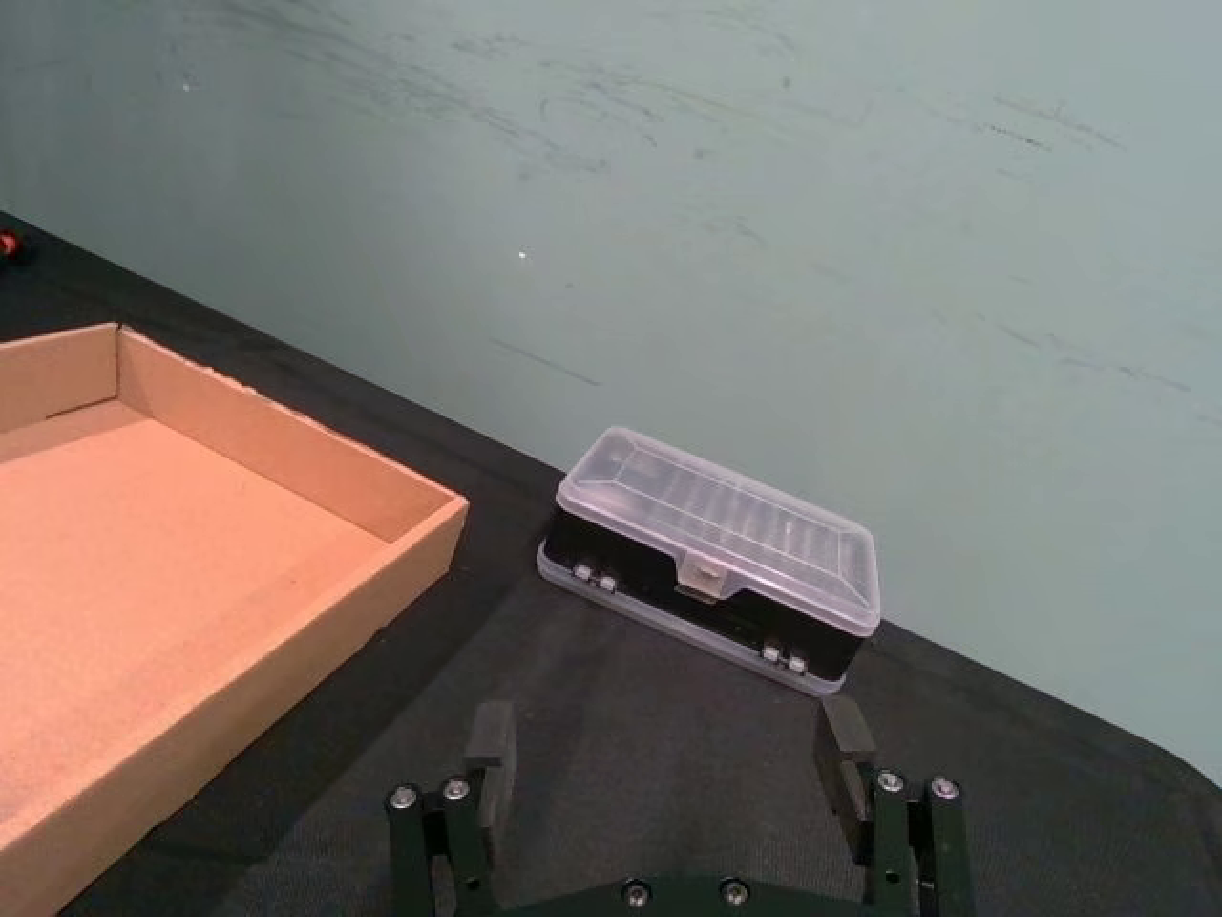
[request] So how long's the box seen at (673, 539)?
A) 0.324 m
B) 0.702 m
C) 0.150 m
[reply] C
